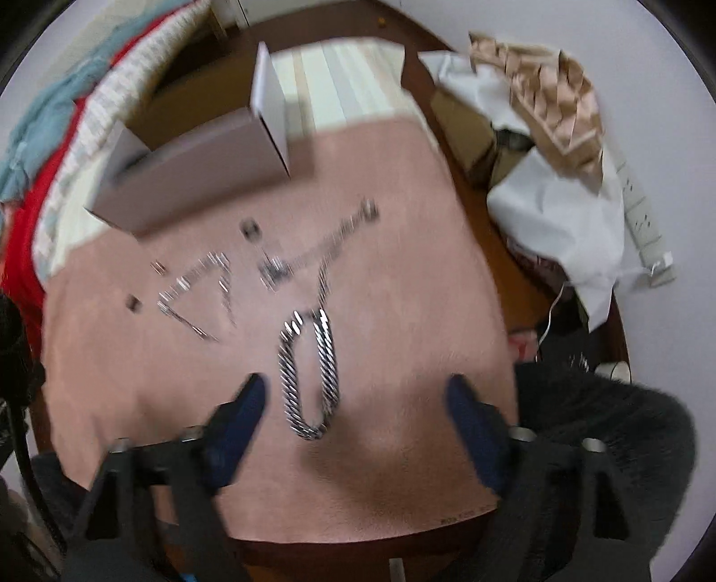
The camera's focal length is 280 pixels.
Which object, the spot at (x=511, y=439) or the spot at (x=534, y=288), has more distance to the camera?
spot at (x=534, y=288)
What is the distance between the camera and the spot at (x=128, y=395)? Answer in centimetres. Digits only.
18
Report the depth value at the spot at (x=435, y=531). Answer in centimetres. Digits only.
14
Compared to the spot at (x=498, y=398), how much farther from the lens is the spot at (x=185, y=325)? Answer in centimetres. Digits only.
3
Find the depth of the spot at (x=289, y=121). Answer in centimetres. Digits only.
22
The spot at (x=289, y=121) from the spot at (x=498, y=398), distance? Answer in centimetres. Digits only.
29
